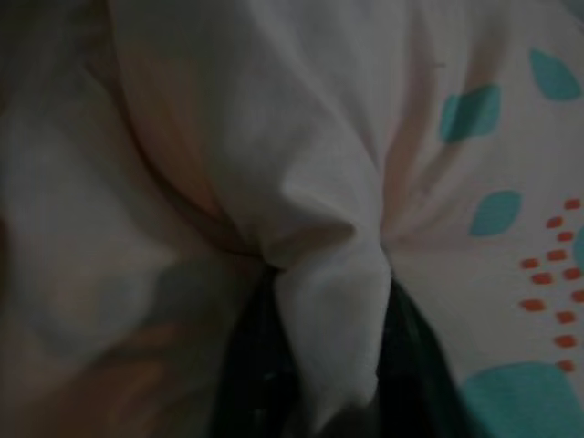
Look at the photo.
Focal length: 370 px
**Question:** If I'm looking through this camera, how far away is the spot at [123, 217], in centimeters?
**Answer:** approximately 8.9 cm

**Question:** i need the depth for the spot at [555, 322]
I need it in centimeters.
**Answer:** approximately 9.9 cm

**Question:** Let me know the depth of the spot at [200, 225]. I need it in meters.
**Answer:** approximately 0.087 m

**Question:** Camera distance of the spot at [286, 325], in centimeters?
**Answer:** approximately 6.9 cm

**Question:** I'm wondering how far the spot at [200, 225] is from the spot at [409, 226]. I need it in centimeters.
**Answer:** approximately 5.6 cm

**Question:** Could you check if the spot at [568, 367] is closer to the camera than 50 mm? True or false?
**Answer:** false

